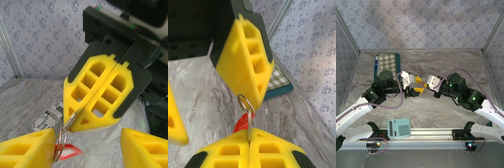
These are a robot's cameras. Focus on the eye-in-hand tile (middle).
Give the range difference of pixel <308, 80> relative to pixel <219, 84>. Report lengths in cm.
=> Relative to pixel <219, 84>, pixel <308, 80> is further back by 17.6 centimetres.
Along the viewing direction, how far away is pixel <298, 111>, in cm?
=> Seen from the camera, pixel <298, 111> lies at a depth of 62.0 centimetres.
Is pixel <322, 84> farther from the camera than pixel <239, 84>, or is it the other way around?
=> Measured from the camera, the farther of pixel <322, 84> and pixel <239, 84> is pixel <322, 84>.
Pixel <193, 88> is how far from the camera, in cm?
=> Measured from the camera, pixel <193, 88> is 48.2 centimetres away.
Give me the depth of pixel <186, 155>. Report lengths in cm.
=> In camera coordinates, pixel <186, 155> has a depth of 34.5 centimetres.
